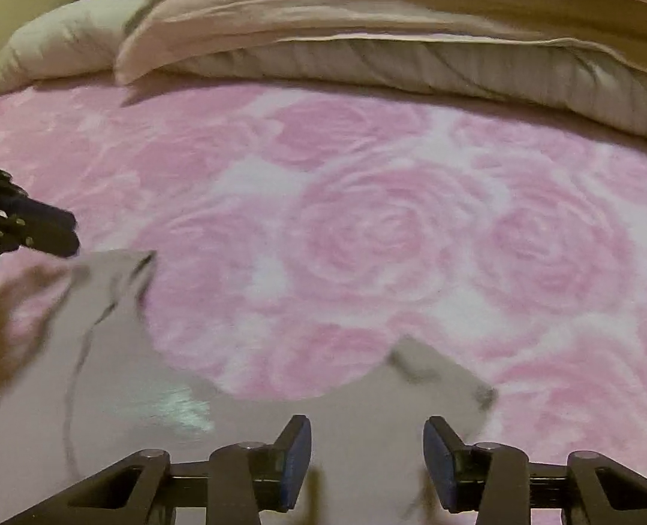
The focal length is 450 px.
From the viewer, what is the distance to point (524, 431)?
188mm

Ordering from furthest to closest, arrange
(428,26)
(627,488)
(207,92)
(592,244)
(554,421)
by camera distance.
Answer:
(207,92) > (428,26) > (592,244) > (554,421) > (627,488)

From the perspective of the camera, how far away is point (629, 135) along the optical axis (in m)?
0.35

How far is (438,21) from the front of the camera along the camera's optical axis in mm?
354

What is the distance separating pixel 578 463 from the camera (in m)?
0.07

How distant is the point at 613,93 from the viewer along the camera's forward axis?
32.1 centimetres

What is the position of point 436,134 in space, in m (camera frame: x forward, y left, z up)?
(0.376, -0.097, 0.115)

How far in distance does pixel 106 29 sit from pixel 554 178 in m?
0.62

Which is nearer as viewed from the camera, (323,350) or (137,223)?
(323,350)

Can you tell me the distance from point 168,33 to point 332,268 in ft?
1.31

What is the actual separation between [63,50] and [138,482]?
2.605 feet

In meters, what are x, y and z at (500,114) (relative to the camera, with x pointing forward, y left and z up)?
(0.389, -0.165, 0.147)

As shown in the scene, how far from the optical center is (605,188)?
0.30 m

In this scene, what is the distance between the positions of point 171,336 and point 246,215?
0.11m

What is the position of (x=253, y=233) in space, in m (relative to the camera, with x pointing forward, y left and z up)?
(0.321, 0.050, 0.021)

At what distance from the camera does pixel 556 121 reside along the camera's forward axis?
14.66 inches

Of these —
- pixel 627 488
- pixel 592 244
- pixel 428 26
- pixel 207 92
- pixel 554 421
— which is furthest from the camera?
pixel 207 92

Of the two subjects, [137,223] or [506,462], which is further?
[137,223]

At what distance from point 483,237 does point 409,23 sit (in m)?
0.22

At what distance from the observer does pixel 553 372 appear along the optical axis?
209 millimetres

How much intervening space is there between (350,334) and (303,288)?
4.7cm

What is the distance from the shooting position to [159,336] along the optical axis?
0.27 meters

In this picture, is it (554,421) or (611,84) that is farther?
(611,84)
